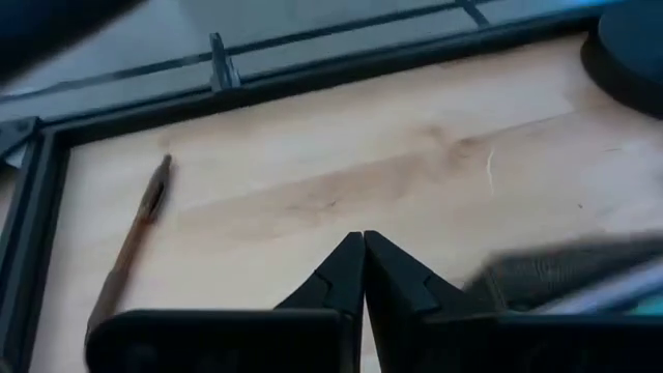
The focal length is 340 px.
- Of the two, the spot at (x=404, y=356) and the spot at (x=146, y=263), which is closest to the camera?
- the spot at (x=404, y=356)
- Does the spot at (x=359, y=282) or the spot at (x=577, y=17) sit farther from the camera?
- the spot at (x=577, y=17)
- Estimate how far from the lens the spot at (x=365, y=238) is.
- 100 millimetres
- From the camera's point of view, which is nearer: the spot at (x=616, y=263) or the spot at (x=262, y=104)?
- the spot at (x=616, y=263)
